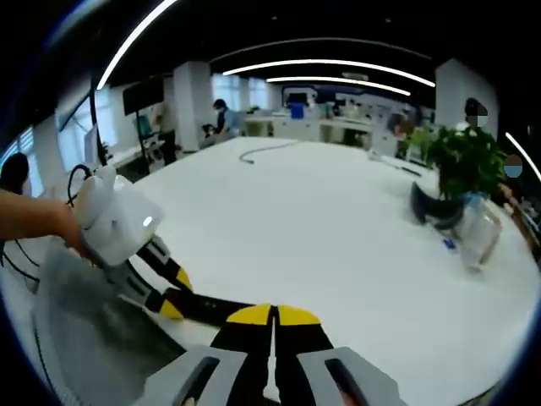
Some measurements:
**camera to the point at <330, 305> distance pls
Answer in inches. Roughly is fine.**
8 in

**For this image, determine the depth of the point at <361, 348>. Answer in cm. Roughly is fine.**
16 cm

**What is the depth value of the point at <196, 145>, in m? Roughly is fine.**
3.62 m

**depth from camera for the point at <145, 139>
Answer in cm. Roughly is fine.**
147 cm

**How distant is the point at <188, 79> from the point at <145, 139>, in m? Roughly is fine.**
2.62 m

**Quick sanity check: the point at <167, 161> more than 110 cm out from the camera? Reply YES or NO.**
YES

